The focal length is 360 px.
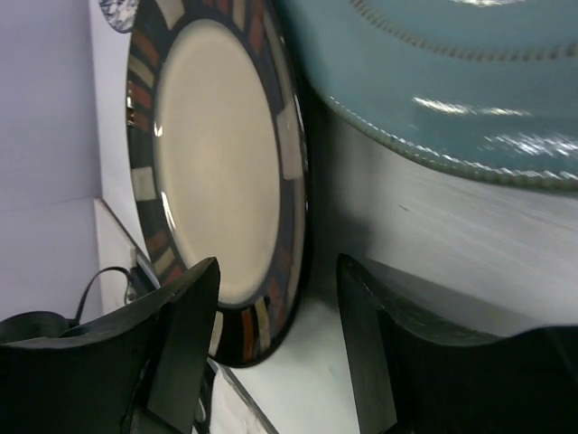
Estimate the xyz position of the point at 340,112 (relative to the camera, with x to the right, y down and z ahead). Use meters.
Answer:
(0.017, -0.036, 0.121)

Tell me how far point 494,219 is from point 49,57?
0.542 meters

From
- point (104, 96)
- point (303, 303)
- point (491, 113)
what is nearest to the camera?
point (491, 113)

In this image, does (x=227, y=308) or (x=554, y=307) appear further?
(x=227, y=308)

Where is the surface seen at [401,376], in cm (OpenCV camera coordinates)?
(2.1, 3.0, 6.7)

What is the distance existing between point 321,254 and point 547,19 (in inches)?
4.38

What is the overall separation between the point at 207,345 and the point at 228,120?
0.120 meters

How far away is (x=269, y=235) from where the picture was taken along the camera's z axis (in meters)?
0.181

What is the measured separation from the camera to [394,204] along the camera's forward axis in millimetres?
128

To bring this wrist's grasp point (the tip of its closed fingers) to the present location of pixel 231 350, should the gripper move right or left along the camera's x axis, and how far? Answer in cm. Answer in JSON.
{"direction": "left", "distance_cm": 2.8}

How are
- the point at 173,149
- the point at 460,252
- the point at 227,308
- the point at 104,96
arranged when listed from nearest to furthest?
the point at 460,252 < the point at 227,308 < the point at 173,149 < the point at 104,96

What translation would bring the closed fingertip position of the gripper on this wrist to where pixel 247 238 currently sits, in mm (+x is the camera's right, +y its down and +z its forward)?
(-18, -9, 47)

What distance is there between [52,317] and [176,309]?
10.63 inches

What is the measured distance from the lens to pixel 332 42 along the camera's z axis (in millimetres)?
123

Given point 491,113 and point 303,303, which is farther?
point 303,303

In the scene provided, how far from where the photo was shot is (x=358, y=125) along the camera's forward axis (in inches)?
4.54

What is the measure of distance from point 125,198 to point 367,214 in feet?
1.160

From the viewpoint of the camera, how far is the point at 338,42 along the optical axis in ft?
0.398

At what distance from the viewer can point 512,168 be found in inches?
3.21

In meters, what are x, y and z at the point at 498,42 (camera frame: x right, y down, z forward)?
(0.053, -0.045, 0.089)

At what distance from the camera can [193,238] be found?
9.96 inches

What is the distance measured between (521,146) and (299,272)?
87mm

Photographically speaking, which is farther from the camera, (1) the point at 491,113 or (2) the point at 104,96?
(2) the point at 104,96

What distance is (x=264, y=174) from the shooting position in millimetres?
175

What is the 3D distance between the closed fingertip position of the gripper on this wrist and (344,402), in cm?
7.3

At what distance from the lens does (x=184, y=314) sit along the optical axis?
10.1cm

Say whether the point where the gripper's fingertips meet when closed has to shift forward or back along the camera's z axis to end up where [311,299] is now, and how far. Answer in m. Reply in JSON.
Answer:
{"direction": "forward", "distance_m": 0.023}
